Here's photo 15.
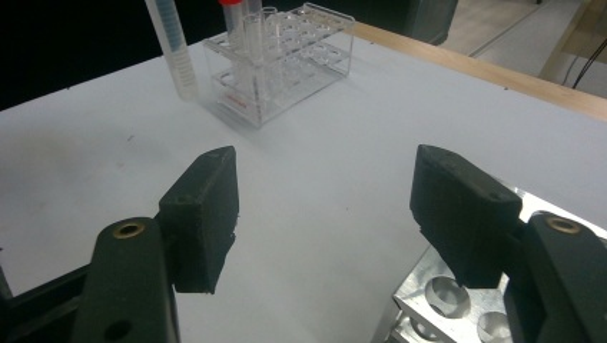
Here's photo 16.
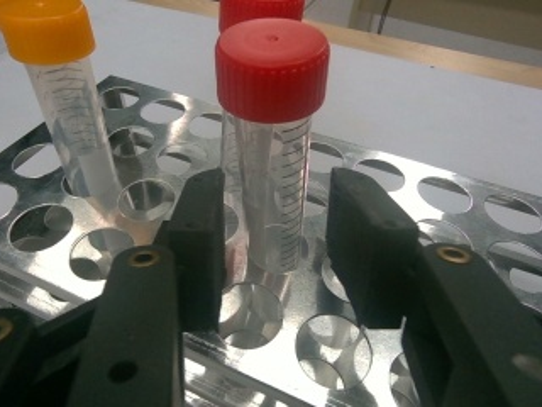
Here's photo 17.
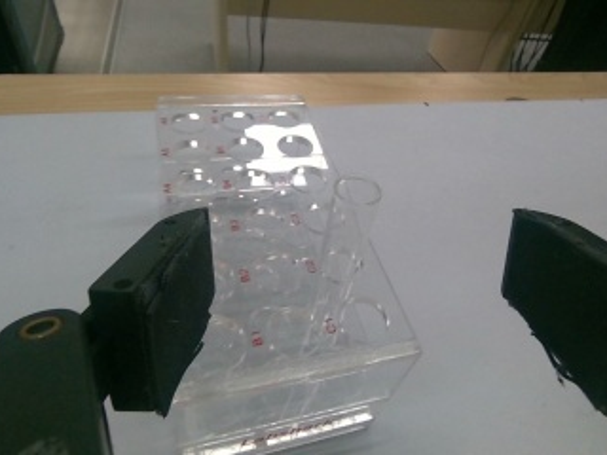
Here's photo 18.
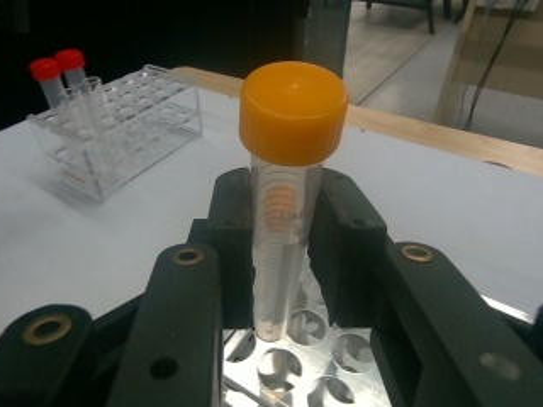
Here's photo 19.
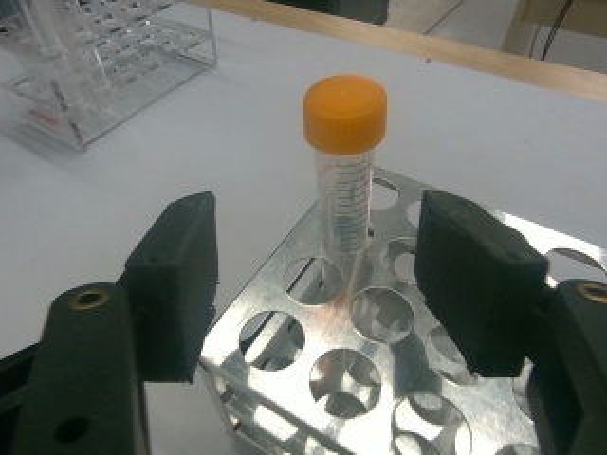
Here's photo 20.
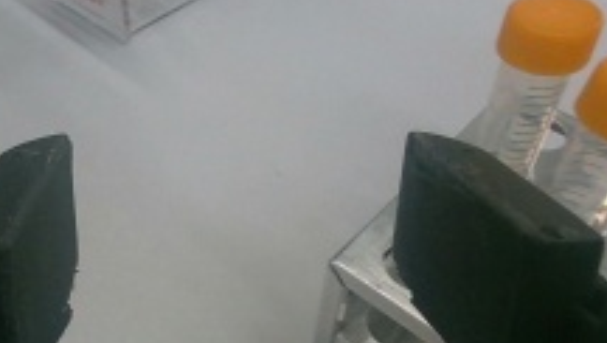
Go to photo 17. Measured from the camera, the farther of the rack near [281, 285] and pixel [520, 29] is pixel [520, 29].
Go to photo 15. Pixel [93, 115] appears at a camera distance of 34.9 cm.
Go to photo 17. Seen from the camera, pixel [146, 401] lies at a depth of 6.8 cm.
